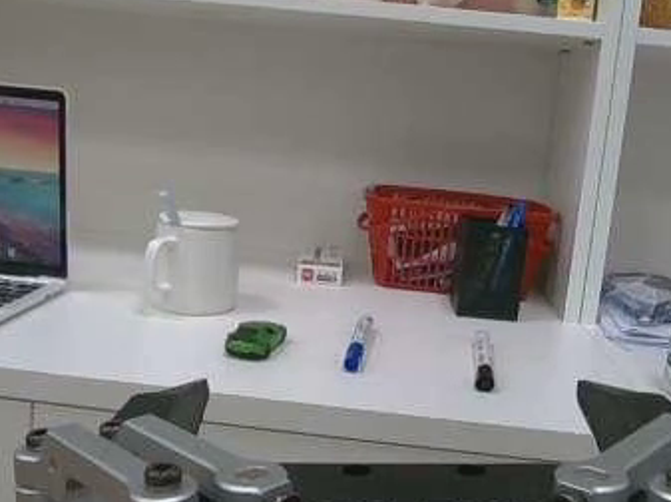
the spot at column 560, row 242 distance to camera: 0.986 m
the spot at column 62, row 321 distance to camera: 0.747 m
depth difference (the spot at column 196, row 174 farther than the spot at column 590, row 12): 0.266 m
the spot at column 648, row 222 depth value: 1.128 m
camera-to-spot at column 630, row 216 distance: 1.129 m
